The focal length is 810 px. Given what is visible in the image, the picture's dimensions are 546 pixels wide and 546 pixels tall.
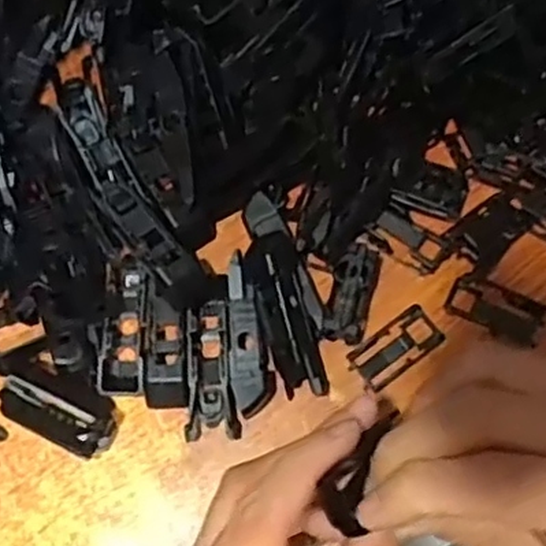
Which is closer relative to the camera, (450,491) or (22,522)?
(450,491)

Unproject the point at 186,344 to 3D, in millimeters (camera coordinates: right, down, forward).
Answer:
(-36, 30, 337)

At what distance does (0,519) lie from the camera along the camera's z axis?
33.1 centimetres

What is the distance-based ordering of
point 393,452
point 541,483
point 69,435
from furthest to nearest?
point 69,435 → point 393,452 → point 541,483

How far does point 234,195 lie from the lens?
1.144 feet

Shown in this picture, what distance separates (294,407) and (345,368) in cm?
2.7

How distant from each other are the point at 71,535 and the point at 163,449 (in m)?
0.050

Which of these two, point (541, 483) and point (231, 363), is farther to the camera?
point (231, 363)

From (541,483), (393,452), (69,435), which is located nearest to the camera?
(541,483)

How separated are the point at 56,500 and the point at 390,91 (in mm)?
217

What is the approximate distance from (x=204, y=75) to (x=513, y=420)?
0.646 feet

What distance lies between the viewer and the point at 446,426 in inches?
8.62

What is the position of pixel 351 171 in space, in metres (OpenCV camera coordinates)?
(0.034, -0.043, 0.349)

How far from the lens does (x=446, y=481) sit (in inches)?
8.36

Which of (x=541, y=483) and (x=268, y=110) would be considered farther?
(x=268, y=110)

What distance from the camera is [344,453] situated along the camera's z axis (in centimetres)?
24.1

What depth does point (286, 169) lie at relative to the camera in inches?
13.22

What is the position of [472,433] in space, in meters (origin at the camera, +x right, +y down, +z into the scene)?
(0.053, 0.042, 0.214)

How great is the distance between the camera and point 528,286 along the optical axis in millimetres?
345

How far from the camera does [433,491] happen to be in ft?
0.698

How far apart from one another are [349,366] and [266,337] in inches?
1.52

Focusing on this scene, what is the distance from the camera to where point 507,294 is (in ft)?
1.138

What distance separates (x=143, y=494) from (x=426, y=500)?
156 mm
